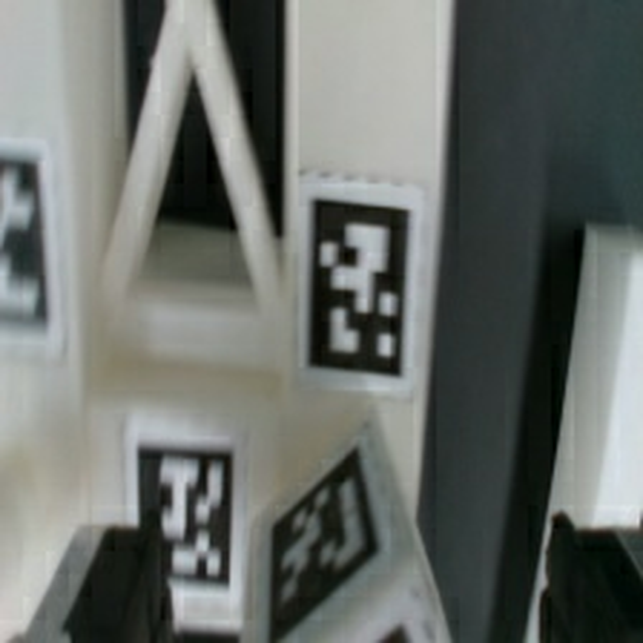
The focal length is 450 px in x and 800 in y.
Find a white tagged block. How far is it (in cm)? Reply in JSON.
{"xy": [345, 546], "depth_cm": 7.5}
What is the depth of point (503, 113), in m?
0.187
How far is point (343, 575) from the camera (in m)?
0.072
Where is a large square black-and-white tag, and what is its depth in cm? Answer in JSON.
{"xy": [357, 248], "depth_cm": 9.1}
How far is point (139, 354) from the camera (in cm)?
9.8
